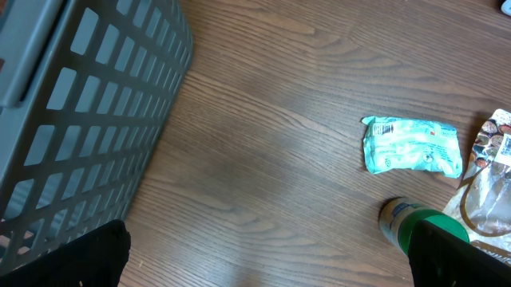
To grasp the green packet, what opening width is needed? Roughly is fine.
Approximately 66mm.
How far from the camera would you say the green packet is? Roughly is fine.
Approximately 339mm.
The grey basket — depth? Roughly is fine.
Approximately 177mm.
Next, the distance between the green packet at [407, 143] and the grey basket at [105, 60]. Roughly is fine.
Approximately 347mm.
